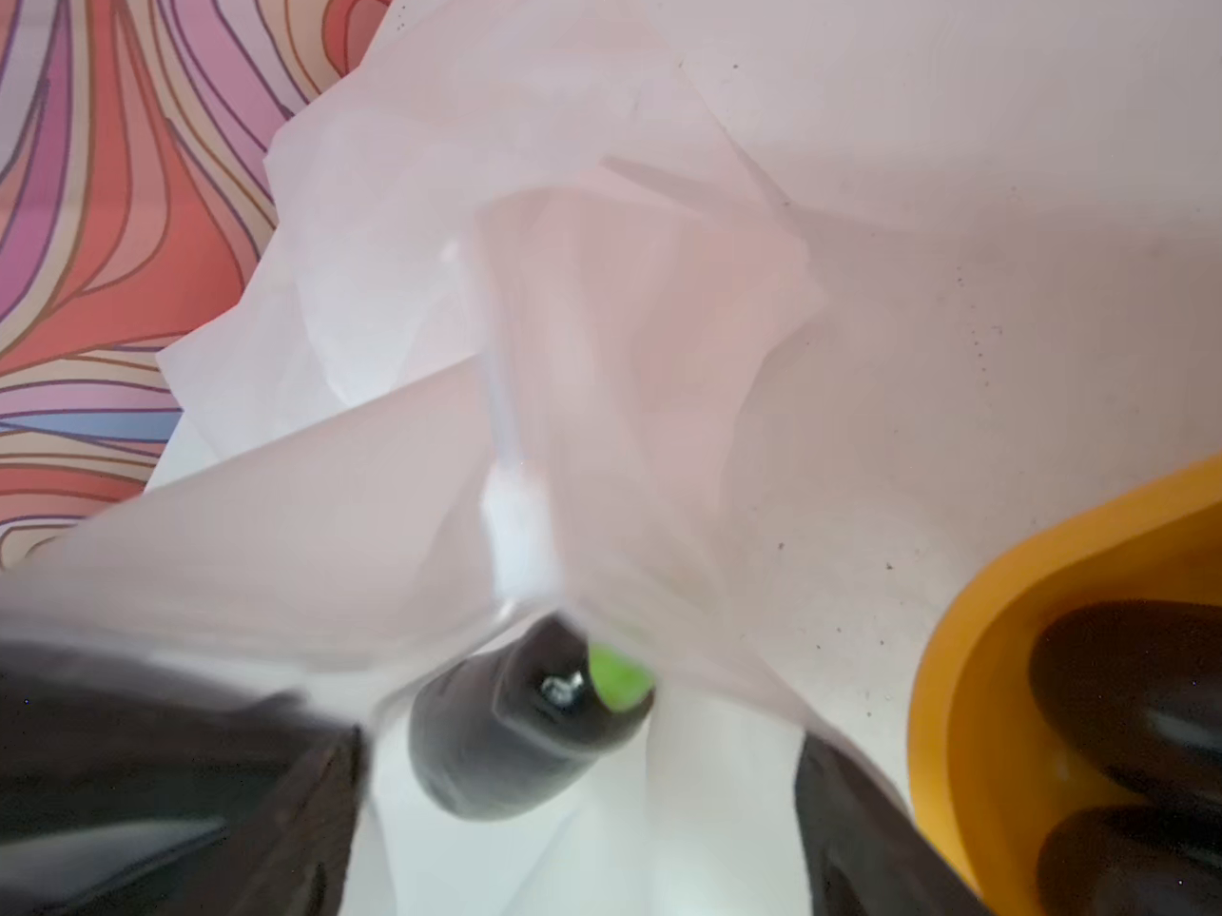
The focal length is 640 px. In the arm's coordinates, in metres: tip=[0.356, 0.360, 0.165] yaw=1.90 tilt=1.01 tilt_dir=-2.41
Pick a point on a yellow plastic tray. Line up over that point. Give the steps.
Yellow plastic tray: at (1000, 772)
Going straight down, the gripper lands at: (818, 743)
Gap right in the image ≈ 0.050 m
Gap up in the image ≈ -0.004 m
Image right, in the arm's axes = (cos(yaw), sin(yaw)) = (cos(1.90), sin(1.90)) = (-0.323, 0.946)
Image up, in the arm's axes = (-sin(yaw), cos(yaw)) = (-0.946, -0.323)
Move = gap right × image right + gap up × image up = 0.050 × (-0.323, 0.946) + (-0.004) × (-0.946, -0.323) = (-0.012, 0.049) m
Target = tip + move = (0.356, 0.360) + (-0.012, 0.049) = (0.344, 0.409) m
Length of the move = √((-0.012)² + 0.049²) = 0.050 m
Lined up to begin with (within 0.02 m)? 0.050 ≥ 0.02, so no
